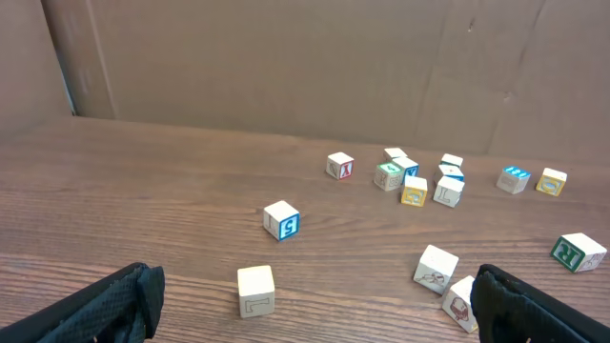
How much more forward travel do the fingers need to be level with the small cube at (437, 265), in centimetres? 15.8 centimetres
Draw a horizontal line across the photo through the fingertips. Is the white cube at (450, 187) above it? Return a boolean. true
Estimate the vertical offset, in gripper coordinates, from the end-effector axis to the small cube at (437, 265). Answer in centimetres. 14.0 centimetres down
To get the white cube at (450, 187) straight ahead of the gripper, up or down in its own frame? down
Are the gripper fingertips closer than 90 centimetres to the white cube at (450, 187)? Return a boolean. true
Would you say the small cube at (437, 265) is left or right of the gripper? right
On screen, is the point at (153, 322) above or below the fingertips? below
